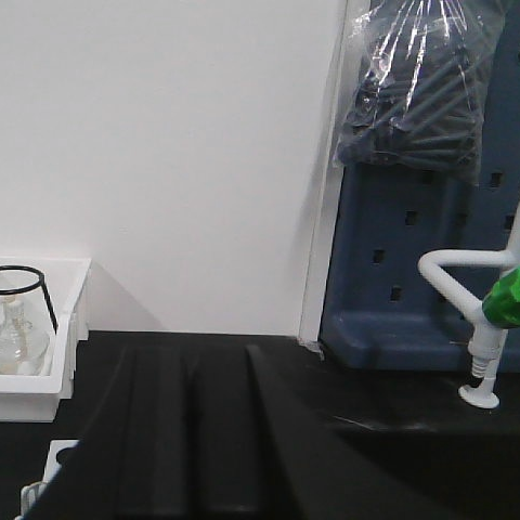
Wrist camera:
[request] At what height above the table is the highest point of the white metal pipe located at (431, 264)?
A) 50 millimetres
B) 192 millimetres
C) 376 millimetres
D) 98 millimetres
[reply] B
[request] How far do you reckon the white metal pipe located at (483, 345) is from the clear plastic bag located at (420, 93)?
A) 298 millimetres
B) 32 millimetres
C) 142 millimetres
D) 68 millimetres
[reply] A
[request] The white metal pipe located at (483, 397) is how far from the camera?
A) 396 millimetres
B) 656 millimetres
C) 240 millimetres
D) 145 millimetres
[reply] B
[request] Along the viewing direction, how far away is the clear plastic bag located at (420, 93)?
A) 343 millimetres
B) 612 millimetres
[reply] B
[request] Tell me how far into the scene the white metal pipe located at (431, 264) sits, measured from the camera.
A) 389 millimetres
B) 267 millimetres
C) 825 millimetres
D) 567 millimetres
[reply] D
